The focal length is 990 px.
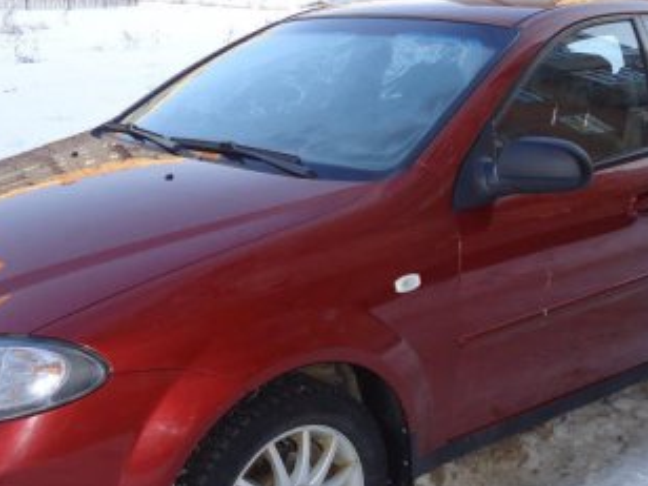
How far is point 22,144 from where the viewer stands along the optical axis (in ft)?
26.2

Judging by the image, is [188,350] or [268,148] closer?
[188,350]

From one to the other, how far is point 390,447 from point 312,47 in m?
1.58

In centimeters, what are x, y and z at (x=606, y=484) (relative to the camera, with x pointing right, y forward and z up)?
(98, 347, -84)

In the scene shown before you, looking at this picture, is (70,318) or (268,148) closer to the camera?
(70,318)

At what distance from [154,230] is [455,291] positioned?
88 centimetres

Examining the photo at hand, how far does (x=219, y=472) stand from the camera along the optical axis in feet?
7.78

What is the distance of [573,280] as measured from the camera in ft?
10.5

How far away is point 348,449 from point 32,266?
95 cm

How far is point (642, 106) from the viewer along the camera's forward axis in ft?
11.6

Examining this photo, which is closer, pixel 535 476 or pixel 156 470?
pixel 156 470

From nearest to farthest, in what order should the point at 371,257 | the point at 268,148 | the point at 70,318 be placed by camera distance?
the point at 70,318 → the point at 371,257 → the point at 268,148

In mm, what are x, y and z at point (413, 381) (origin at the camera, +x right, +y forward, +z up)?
(250, 2784, -387)

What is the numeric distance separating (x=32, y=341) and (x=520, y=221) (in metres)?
1.50

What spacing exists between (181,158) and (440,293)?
0.97m

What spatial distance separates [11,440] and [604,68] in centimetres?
236

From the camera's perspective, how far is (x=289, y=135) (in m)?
3.23

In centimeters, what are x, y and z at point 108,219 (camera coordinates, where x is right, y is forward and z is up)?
(-58, 269, 6)

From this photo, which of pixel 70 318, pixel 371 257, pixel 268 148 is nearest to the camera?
pixel 70 318

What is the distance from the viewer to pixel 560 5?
3.51 m

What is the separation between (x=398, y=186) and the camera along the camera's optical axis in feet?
9.18

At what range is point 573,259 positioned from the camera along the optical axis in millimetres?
3182

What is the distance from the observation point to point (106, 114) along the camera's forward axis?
9.50m
